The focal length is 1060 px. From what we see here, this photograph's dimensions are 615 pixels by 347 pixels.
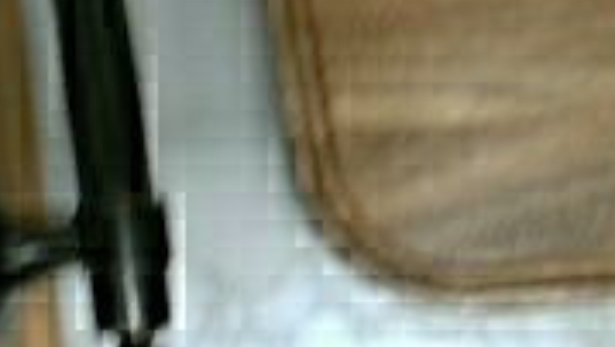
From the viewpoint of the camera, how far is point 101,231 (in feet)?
0.931

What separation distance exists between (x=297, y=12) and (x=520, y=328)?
132 millimetres

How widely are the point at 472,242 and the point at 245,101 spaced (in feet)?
0.303

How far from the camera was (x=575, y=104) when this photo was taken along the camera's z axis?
36.1cm

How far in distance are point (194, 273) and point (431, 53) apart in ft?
0.370

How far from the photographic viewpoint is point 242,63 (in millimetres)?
378

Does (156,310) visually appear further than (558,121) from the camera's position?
No

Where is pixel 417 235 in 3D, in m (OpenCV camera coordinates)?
(0.036, 0.020, 0.359)

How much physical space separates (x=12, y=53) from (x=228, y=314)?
120 mm

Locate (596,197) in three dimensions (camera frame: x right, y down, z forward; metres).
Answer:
(0.095, 0.008, 0.359)

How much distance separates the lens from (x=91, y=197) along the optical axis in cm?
28.6

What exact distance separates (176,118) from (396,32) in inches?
3.30

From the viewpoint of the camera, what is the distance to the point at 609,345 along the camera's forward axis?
36.9cm

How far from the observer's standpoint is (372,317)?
0.372 m

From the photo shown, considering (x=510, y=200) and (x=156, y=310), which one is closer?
(x=156, y=310)

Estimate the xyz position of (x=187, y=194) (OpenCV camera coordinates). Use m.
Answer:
(-0.043, 0.007, 0.376)

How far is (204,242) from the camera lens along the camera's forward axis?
1.230 feet

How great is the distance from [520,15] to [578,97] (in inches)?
1.33

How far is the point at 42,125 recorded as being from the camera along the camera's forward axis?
37.6 cm

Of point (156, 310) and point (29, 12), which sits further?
point (29, 12)

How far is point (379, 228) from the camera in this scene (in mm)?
359
